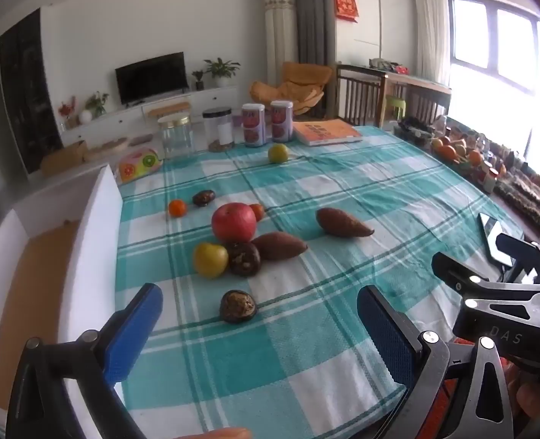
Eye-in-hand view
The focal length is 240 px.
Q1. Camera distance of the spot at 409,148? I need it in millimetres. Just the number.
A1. 672

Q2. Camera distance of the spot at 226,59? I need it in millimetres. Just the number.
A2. 2375

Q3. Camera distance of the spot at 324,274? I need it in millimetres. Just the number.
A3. 310

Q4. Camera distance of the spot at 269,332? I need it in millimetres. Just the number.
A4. 247

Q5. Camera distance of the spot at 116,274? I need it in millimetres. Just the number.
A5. 305

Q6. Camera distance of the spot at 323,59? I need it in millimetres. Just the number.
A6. 2126

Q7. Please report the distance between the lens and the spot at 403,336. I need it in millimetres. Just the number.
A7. 69

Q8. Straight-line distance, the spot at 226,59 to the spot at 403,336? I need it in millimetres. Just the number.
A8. 3111

